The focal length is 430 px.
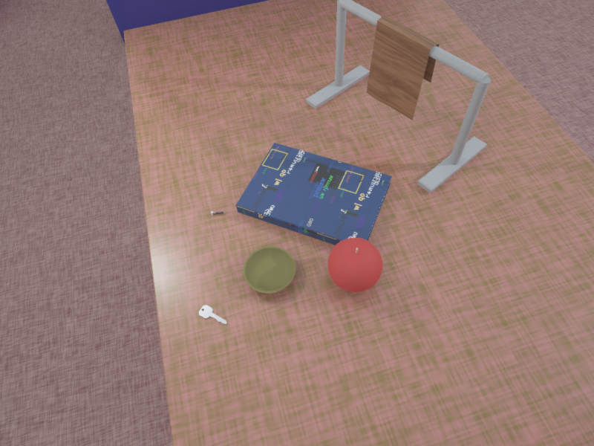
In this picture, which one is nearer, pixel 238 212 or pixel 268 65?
pixel 238 212

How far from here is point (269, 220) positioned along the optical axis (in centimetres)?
73.0

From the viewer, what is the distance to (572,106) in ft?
6.526

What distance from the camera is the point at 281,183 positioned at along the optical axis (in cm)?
75.7

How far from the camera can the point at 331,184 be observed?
750 mm

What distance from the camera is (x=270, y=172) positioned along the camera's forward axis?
77.3 cm

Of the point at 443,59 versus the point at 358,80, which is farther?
the point at 358,80

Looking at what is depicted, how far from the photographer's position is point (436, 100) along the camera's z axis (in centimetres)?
88.6

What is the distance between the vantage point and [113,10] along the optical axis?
1039 mm

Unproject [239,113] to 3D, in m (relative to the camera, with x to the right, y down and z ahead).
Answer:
(-0.120, -0.229, 0.894)

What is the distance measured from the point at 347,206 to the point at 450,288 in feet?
0.680

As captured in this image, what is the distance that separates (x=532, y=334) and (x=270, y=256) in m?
0.401

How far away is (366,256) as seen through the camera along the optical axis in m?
0.608

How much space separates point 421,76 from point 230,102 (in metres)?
0.406

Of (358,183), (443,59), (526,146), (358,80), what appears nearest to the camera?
(443,59)

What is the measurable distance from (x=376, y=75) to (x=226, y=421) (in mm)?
620

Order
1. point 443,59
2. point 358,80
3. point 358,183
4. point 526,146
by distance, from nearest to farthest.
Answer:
point 443,59, point 358,183, point 526,146, point 358,80

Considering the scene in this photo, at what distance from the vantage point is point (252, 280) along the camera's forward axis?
2.194 feet

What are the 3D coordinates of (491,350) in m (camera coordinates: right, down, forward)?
(0.273, 0.178, 0.600)

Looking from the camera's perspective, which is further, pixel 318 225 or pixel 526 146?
pixel 526 146

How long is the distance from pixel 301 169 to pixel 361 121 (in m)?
0.186

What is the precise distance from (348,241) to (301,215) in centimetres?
12.0

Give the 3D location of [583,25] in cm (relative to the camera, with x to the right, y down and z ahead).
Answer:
(155.6, -107.2, 232.7)
